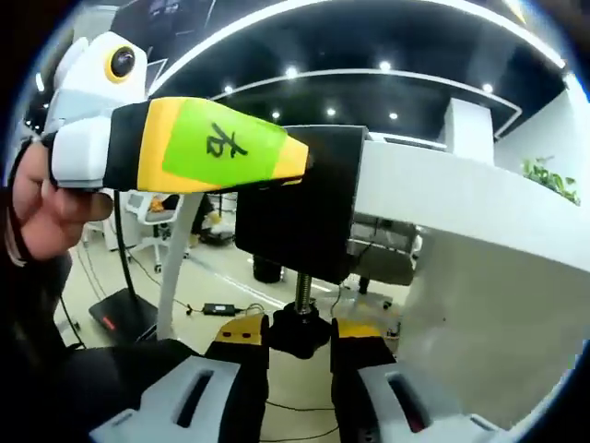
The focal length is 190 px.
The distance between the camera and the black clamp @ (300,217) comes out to 6.6 cm.
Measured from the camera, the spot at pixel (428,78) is 185.1 cm away.
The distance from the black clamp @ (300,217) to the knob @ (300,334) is 6.6 cm.
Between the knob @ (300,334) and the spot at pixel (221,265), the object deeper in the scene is the spot at pixel (221,265).
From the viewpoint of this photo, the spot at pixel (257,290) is 128.1 cm away.
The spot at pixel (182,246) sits 55.7 cm from the camera.
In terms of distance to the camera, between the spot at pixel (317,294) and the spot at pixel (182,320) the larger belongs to the spot at pixel (317,294).
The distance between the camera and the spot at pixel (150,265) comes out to 117.9 cm.
